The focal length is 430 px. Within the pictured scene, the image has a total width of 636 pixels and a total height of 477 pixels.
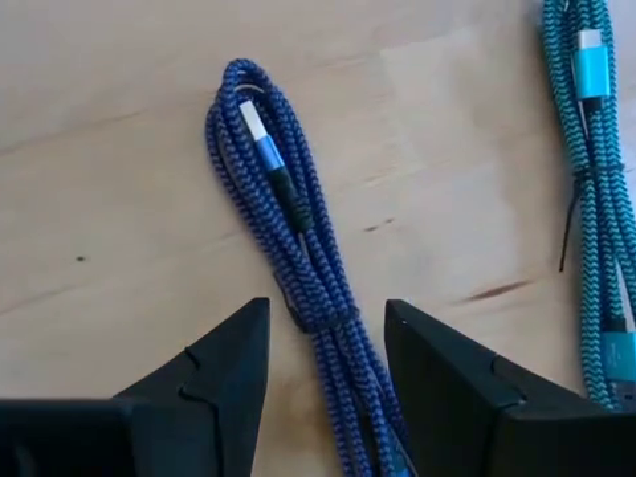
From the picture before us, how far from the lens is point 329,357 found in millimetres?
132

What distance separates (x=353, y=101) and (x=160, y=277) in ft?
0.30

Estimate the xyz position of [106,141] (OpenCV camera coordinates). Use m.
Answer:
(-0.068, -0.031, 0.132)

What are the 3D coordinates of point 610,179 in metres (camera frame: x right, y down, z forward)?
(0.108, -0.022, 0.166)

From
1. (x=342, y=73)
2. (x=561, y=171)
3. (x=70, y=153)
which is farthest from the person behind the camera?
(x=561, y=171)

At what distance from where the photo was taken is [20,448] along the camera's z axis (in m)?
0.03

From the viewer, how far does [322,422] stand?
13.6 cm

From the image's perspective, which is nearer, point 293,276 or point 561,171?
point 293,276

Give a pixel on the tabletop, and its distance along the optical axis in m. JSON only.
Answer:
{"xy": [16, 158], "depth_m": 0.124}

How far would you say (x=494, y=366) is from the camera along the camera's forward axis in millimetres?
72

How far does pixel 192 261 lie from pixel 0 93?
7.9 cm

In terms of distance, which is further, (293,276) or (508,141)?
(508,141)

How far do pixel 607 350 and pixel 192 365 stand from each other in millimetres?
155

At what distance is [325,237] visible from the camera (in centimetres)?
13.6

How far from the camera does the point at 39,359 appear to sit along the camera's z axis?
0.12 m

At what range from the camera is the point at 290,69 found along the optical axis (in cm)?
15.2

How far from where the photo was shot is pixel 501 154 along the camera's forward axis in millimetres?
171

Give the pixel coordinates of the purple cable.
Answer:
(289, 227)

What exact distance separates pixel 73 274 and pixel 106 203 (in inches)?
0.95
